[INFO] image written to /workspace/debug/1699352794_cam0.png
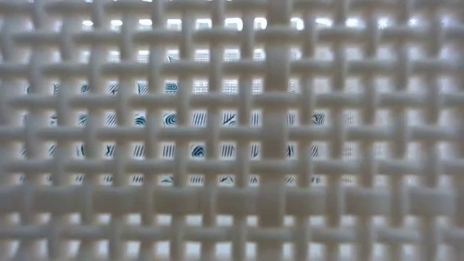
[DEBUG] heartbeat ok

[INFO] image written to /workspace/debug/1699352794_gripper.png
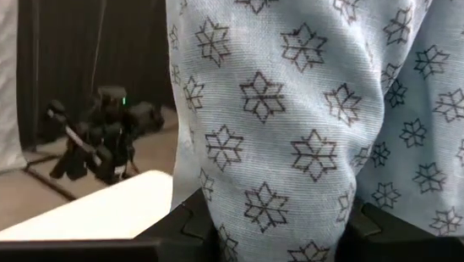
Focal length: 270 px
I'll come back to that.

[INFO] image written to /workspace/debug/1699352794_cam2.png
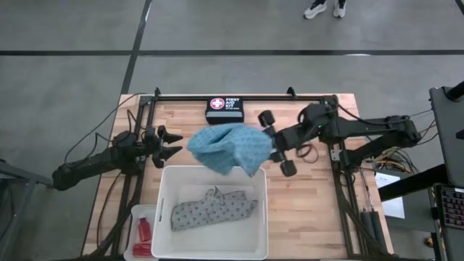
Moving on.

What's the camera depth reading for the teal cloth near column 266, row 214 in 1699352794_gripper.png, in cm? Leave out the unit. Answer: 6
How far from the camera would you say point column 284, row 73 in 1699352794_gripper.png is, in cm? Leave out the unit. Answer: 6
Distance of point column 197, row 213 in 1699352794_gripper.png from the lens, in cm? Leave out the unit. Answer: 7
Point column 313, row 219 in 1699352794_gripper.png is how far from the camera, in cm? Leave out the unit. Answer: 6
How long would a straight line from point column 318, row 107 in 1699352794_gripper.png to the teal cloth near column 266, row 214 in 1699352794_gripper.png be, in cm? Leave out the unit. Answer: 3
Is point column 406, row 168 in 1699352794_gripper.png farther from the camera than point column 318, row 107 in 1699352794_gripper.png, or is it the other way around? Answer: point column 406, row 168 in 1699352794_gripper.png
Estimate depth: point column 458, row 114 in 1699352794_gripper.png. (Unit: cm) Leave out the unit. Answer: 8
